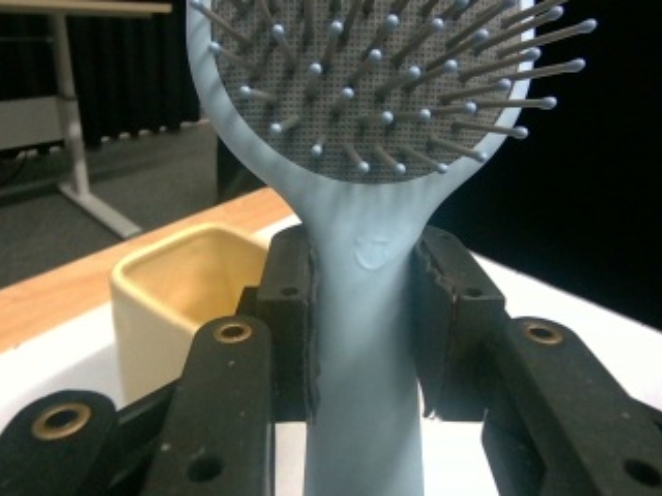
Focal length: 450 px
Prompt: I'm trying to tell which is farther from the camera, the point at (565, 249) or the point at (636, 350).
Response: point at (565, 249)

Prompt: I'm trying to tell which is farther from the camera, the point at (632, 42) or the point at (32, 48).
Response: point at (32, 48)

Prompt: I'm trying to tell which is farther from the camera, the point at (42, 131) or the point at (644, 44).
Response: point at (42, 131)

